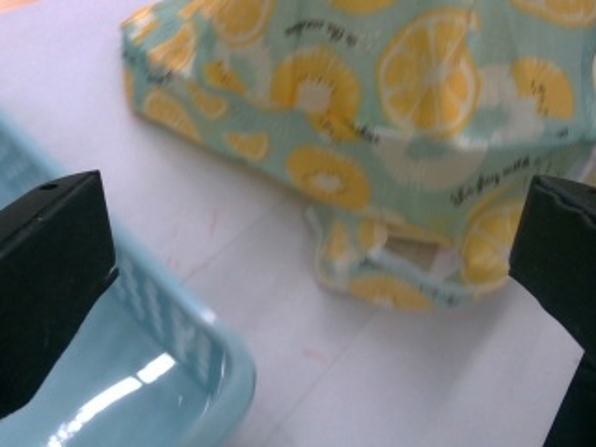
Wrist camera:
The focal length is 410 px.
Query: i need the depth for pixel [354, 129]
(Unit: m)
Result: 0.219 meters
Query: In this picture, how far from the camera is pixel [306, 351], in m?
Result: 0.226 meters
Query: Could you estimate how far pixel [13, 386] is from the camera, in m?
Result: 0.060 meters
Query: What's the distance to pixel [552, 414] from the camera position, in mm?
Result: 229 millimeters
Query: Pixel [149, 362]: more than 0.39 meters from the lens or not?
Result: nope
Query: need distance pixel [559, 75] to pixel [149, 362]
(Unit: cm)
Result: 24.8 centimeters
